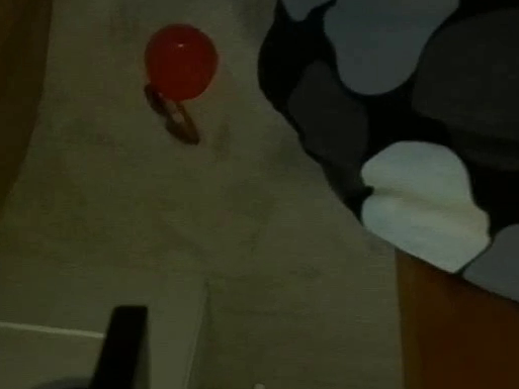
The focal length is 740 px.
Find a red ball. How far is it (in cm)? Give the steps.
Position in the image: (180, 46)
Opposite edges: (181, 24), (181, 100)
Apparent size = 100 - 24 = 76 px
True size: about 12.7 cm
Depth = focal length * true size / apparent size = 740 * 12.7 / 76 = 123.7 cm
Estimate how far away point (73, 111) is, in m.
1.32
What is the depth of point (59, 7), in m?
1.18
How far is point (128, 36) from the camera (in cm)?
119.7
